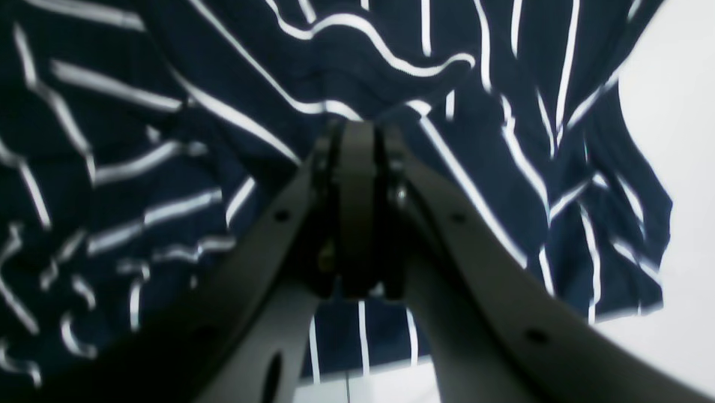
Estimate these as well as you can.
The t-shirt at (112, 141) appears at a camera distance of 18.7 cm.
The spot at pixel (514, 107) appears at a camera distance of 20.4 cm.
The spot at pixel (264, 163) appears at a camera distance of 19.5 cm.
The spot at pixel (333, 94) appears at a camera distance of 19.2 cm.
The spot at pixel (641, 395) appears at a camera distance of 4.8 cm.
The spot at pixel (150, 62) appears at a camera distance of 17.9 cm.
